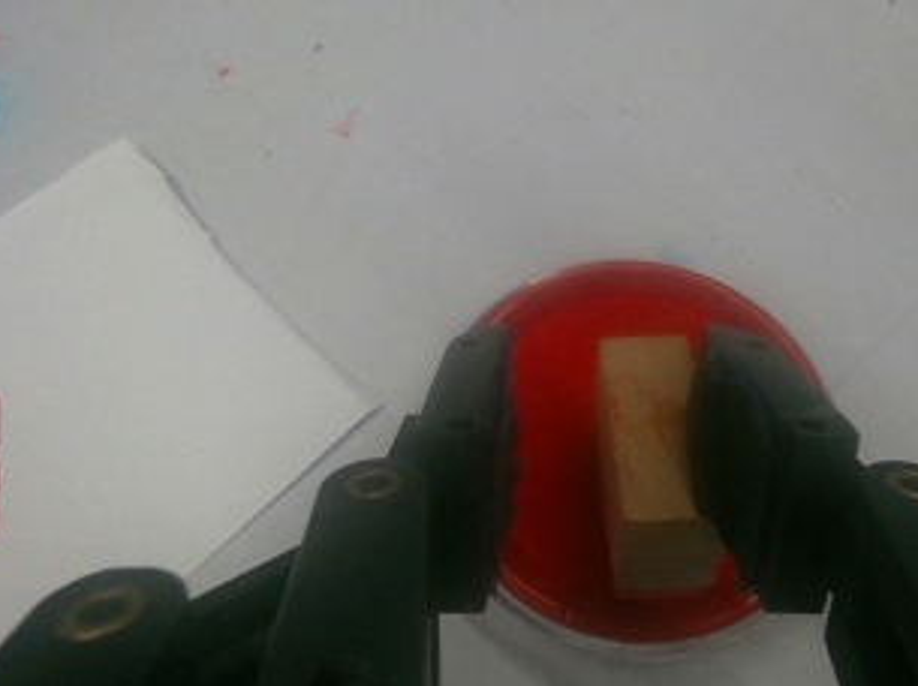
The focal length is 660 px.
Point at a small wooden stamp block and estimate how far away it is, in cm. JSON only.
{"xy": [651, 452], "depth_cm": 9.3}
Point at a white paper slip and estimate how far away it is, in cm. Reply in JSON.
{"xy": [82, 329], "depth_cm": 14.8}
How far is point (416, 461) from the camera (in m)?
0.075
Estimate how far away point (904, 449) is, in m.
0.140
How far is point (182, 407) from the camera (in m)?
0.140
